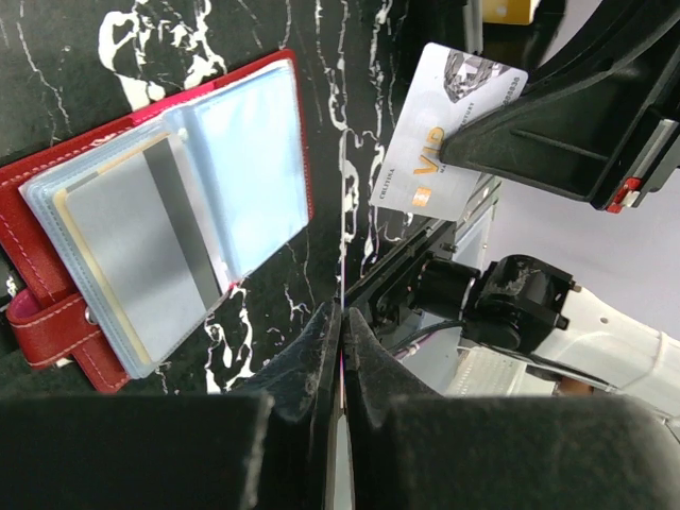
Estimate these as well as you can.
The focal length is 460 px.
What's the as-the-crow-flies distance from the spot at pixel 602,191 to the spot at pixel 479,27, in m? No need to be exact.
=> 0.20 metres
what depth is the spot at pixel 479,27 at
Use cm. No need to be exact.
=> 36 centimetres
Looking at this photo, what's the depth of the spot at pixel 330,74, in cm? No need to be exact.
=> 28 centimetres
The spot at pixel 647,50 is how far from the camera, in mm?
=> 199 millimetres
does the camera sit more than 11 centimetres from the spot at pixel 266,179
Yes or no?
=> yes
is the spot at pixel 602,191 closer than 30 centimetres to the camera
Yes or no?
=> yes
